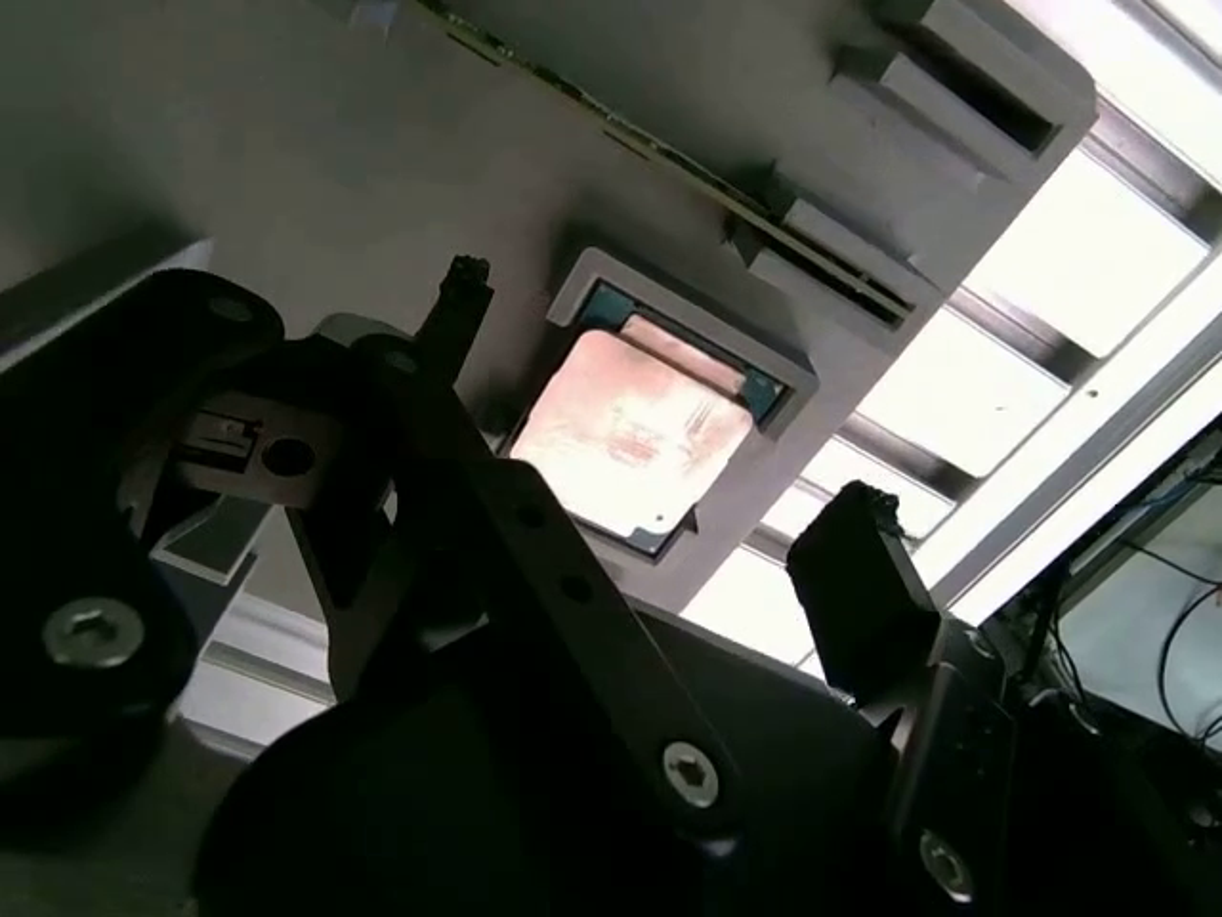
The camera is 16cm above the table.
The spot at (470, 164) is 0cm above the table.
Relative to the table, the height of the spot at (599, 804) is 12cm.
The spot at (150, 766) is 12cm above the table.
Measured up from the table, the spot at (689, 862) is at 13cm.
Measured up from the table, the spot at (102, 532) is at 11cm.
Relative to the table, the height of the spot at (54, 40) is 0cm.
